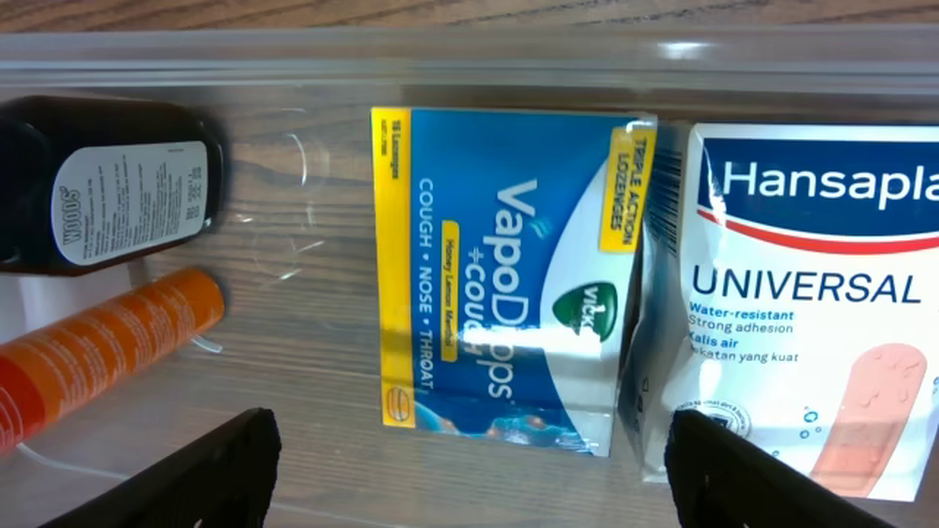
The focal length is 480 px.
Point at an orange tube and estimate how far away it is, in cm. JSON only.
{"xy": [110, 352], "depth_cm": 15.9}
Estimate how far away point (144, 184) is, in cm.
15.6
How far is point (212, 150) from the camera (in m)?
0.182
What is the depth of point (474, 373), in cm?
15.9
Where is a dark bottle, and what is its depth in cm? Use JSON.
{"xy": [103, 185], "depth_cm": 14.3}
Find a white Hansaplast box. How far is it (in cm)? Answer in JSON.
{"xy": [809, 294], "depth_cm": 12.0}
